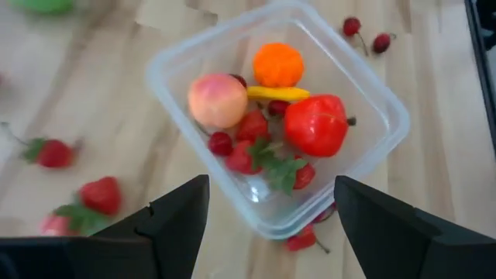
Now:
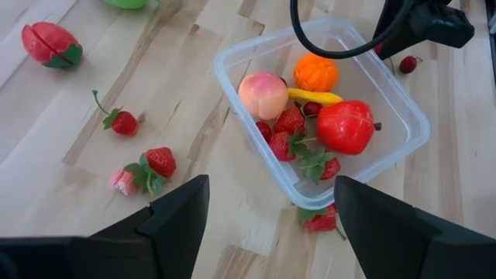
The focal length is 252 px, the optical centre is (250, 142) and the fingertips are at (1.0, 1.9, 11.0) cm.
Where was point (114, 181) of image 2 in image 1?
[42, 230]
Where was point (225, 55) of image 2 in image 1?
[162, 59]
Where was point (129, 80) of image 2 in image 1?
[59, 100]
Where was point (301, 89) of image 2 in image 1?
[262, 86]
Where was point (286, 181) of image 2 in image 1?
[249, 203]
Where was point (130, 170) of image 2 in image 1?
[61, 213]
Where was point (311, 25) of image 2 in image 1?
[269, 9]
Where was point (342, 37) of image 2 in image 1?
[303, 22]
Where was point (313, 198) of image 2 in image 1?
[280, 225]
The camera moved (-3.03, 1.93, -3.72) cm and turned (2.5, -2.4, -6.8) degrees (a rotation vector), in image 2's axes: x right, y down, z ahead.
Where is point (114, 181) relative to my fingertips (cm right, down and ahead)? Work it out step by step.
Match in image 1: (42, 230)
Lens distortion: small
Without the rotation = (42, 230) rotated by (-2.5, 2.4, 6.8) degrees = (47, 215)
Parallax in x = 47 - 114 = -67 px
Pixels from centre = 47 - 250 = -203 px
Depth = (focal length × move right - pixels from centre × move ahead) / parallax = (252 × (-3.03) - (-203) × (-3.72)) / (-67) = (-763.56 - 755.16) / (-67) = -1518.72 / (-67) = 22.7 cm
Right of the camera ≈ -12.4 cm
Down from the camera ≈ 3.6 cm
Offset = (right, down, depth) - fingertips = (-12.4, 3.6, 22.7) - (1.0, 1.9, 11.0) = (-13.4, 1.7, 11.7) cm
Would closing now pinch that exact spot? no
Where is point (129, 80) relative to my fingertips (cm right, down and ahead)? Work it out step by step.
Match in image 1: (59, 100)
Lens distortion: small
Without the rotation = (59, 100) rotated by (-2.5, 2.4, 6.8) degrees = (82, 91)
Parallax in x = 82 - 129 = -47 px
Pixels from centre = 82 - 250 = -168 px
Depth = (focal length × move right - pixels from centre × move ahead) / parallax = (252 × (-3.03) - (-168) × (-3.72)) / (-47) = (-763.56 - 624.96) / (-47) = -1388.52 / (-47) = 29.5 cm
Right of the camera ≈ -14.4 cm
Down from the camera ≈ -7.3 cm
Offset = (right, down, depth) - fingertips = (-14.4, -7.3, 29.5) - (1.0, 1.9, 11.0) = (-15.4, -9.2, 18.5) cm
Would closing now pinch that exact spot? no
